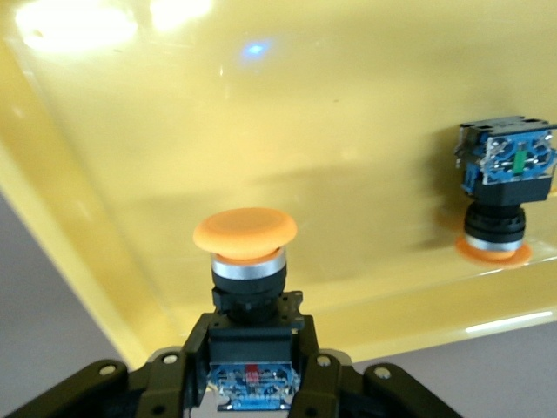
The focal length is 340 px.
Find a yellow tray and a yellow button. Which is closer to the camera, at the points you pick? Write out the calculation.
Yellow tray: pixel (155, 117), depth ≈ 17.2 cm
Yellow button: pixel (246, 232), depth ≈ 13.2 cm
Comparison: 13.2 < 17.2
Closer to the camera: yellow button
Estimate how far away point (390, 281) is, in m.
0.227
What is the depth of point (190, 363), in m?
0.120
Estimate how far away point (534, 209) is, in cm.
20.6
